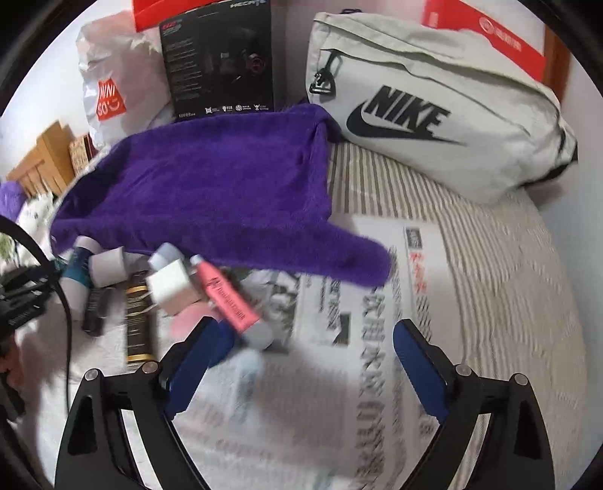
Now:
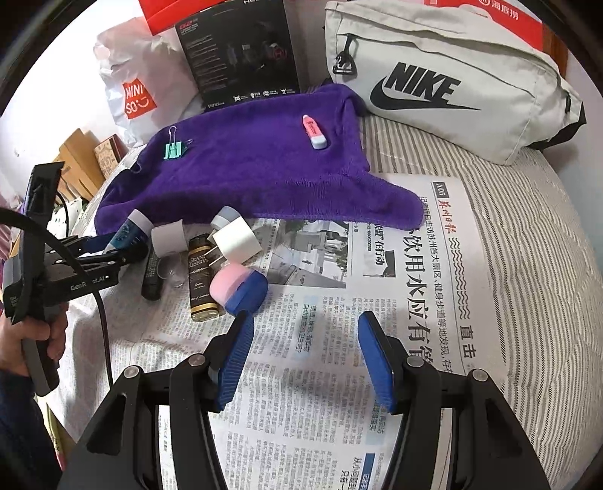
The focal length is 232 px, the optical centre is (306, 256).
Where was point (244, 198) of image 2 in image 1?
[183, 237]
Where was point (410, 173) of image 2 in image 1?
[381, 215]
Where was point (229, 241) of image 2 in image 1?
[164, 287]
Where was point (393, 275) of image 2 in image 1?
[346, 343]
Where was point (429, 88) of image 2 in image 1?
[414, 116]
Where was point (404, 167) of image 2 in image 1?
[374, 206]
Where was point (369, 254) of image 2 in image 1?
[321, 316]
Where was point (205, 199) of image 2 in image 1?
[147, 232]
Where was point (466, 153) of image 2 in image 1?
[446, 192]
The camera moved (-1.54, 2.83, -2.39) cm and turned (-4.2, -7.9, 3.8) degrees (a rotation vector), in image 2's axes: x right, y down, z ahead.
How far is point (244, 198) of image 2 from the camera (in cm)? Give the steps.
Match in image 1: (183, 237)
Lens distortion: too large to triangulate
Estimated depth ≈ 18.8 cm
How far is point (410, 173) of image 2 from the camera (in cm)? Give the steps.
Match in image 1: (381, 215)
Lens distortion: too large to triangulate
Estimated depth ≈ 21.4 cm
